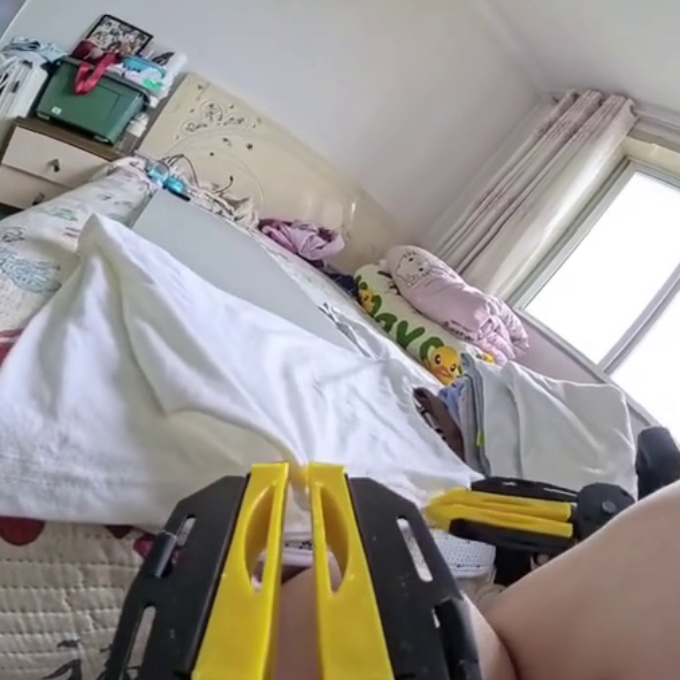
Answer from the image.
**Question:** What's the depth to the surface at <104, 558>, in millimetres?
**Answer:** About 134 mm

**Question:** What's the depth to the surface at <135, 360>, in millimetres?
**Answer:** About 208 mm

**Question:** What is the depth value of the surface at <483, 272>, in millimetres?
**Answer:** About 2339 mm

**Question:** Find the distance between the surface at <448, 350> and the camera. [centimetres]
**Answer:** About 158.2 cm

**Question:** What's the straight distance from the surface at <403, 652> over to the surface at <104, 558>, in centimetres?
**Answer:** About 15.5 cm

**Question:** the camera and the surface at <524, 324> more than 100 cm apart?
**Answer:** Yes

